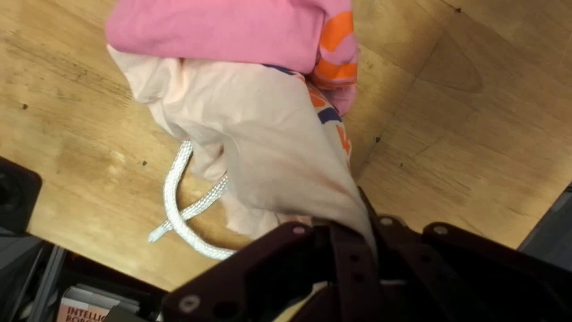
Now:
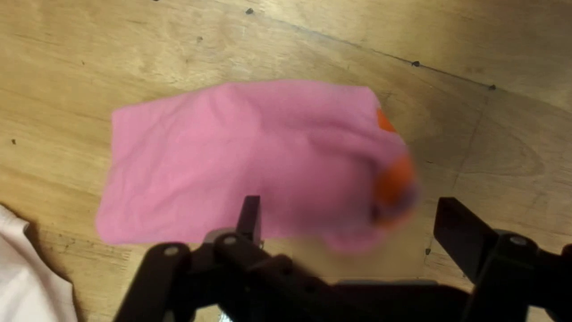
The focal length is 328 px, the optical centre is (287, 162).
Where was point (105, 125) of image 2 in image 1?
out of view
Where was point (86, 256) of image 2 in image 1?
[94, 88]
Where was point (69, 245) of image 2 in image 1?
[81, 76]
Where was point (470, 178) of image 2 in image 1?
[424, 84]
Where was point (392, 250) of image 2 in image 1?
[350, 133]
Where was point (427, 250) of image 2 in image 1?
[377, 139]
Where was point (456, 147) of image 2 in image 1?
[419, 56]
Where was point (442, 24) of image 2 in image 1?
out of view
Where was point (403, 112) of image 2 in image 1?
[383, 15]
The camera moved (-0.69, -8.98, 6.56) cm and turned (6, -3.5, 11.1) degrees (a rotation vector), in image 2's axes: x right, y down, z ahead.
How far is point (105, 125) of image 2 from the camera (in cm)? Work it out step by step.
In image 1: out of view, so can't triangulate
Estimated depth ≈ 28.5 cm
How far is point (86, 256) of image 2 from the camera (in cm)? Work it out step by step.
In image 1: (94, 88)
Lens distortion: small
Without the rotation = (94, 88) rotated by (-6, 3.5, -11.1) degrees = (115, 160)
Disparity in y = 160 - 256 = -96 px
Pixels from centre = 160 - 162 = -2 px
Depth = (focal length · move down - pixels from centre · move ahead) / disparity = (328 · (-8.98) - (-2) · 6.56) / (-96) = (-2945.44 - (-13.12)) / (-96) = -2932.32 / (-96) = 30.5 cm
